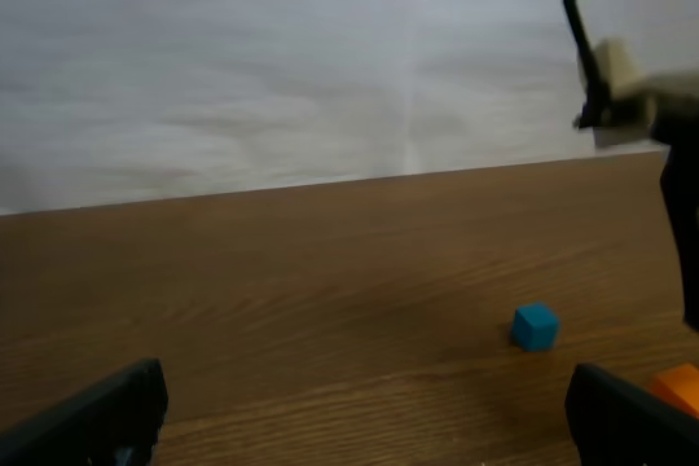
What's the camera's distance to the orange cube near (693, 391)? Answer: 23.2 cm
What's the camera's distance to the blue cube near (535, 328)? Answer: 34.0 cm
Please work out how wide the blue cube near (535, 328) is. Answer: 3.8 cm
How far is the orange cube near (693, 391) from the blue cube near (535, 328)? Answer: 11.7 cm
